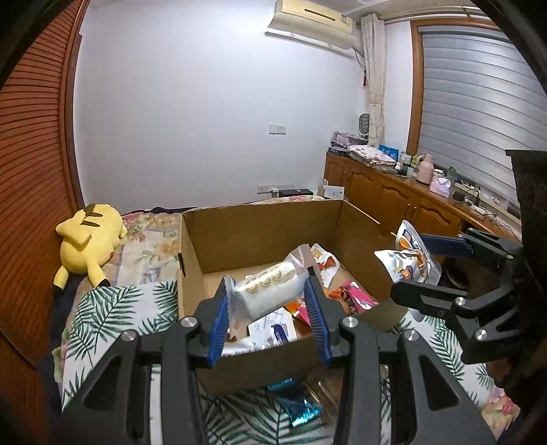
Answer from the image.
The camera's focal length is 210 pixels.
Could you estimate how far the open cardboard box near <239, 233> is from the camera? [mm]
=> About 350 millimetres.
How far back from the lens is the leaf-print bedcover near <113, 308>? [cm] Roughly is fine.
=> About 25 centimetres.
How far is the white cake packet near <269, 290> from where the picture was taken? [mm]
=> About 112 millimetres.
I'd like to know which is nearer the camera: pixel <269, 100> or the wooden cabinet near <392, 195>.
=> The wooden cabinet near <392, 195>.
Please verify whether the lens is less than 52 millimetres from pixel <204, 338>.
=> No.
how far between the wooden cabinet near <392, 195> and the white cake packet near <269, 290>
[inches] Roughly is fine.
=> About 64 inches.
